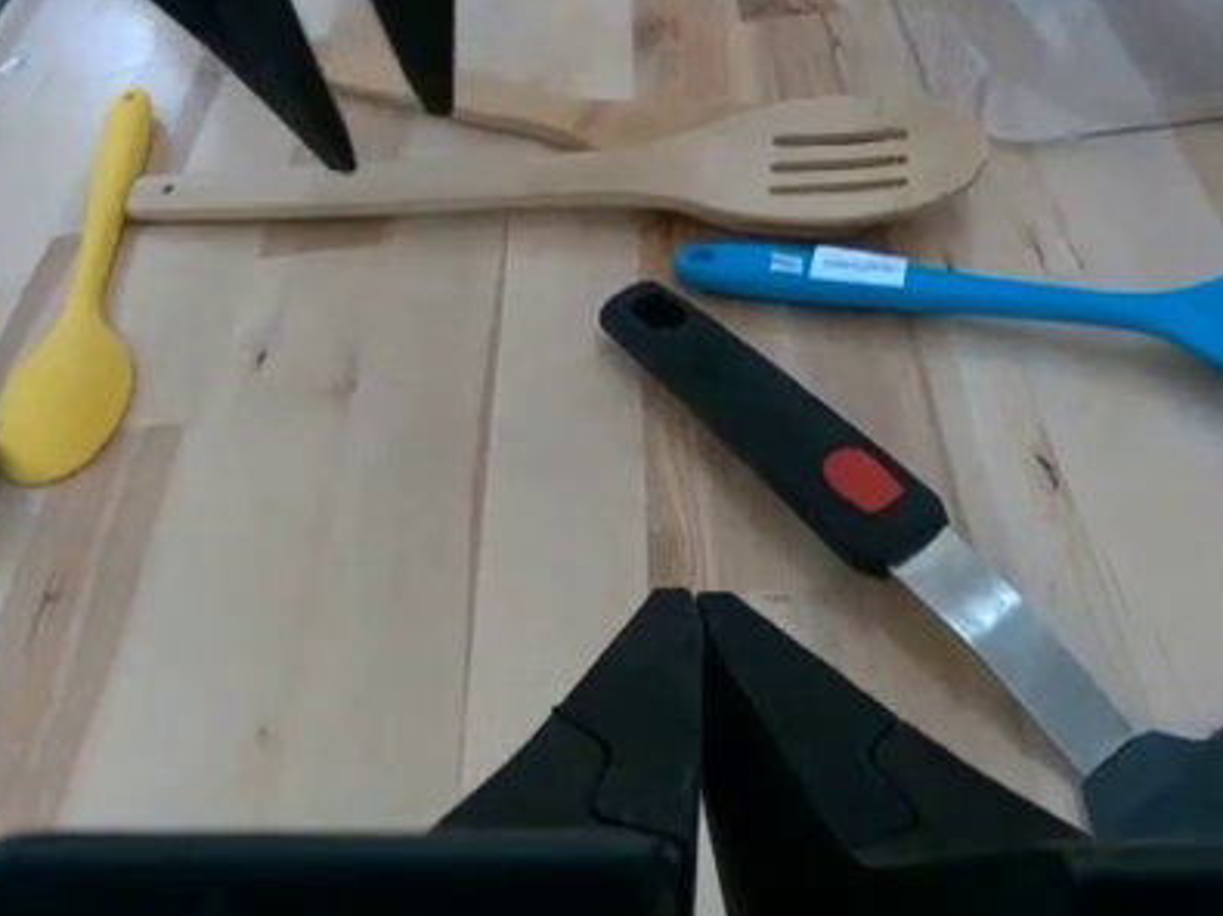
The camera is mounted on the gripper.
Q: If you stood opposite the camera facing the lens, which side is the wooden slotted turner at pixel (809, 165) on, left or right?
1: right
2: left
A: 2: left
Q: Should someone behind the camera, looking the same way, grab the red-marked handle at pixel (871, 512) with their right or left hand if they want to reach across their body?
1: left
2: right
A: 1: left
